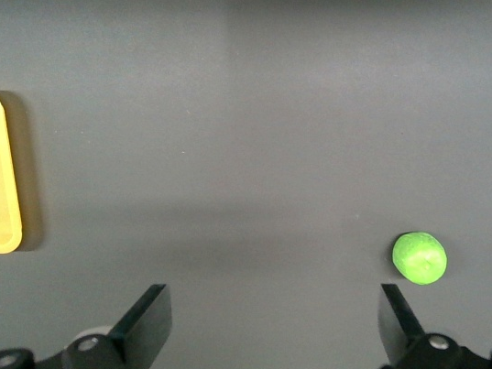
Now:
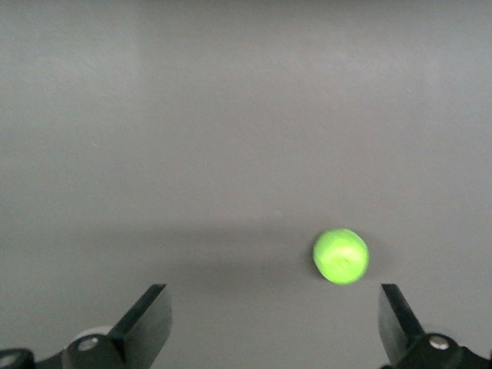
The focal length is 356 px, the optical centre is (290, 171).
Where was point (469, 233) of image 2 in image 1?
out of view
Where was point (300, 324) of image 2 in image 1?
[374, 320]
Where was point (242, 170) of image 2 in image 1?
[323, 176]
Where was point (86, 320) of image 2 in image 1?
[172, 315]
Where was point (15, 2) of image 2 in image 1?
[109, 16]
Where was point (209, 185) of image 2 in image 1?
[291, 190]
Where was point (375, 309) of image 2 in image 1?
[445, 307]
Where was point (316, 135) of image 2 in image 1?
[396, 143]
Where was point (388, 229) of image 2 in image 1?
[462, 231]
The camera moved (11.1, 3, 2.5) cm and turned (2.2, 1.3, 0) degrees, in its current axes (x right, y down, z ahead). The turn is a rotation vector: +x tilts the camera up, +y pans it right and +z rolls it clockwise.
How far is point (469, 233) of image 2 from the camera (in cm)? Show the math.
Same point in image 1: out of view, so can't triangulate
Depth by eye ≈ 53.9 cm
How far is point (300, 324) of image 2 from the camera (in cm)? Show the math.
Same point in image 1: (374, 320)
Lens distortion: small
Without the rotation = (374, 320) rotated by (-2.2, -1.3, 0) degrees = (367, 336)
Parallax in x = 367 − 300 = 67 px
Pixels from centre = 367 − 290 = 77 px
Depth = (focal length × move right − pixels from centre × move ahead) / parallax = (356 × 11.1 − 77 × 2.5) / 67 = (3951.6 − 192.5) / 67 = 3759.1 / 67 = 56.1 cm
